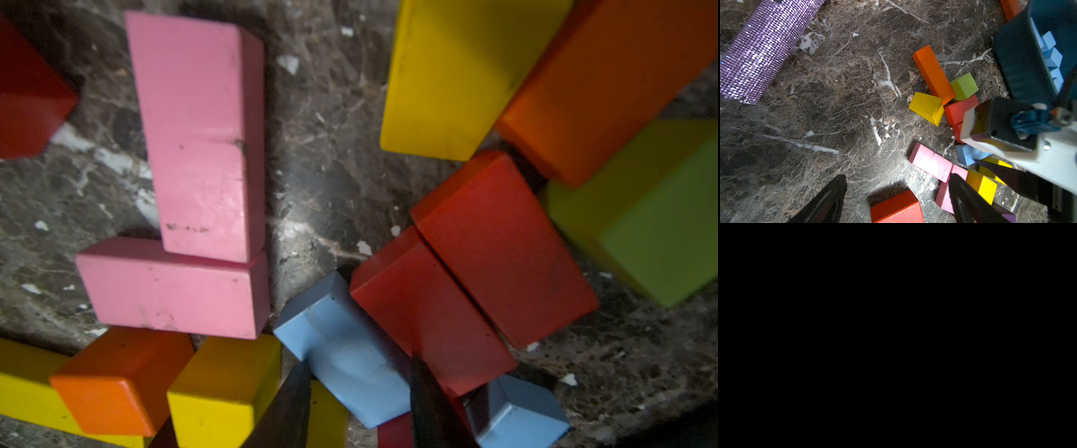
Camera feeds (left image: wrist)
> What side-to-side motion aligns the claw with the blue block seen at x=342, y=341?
Roughly 5 mm to the left.
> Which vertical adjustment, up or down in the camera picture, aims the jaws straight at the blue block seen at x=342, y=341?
The answer is up.
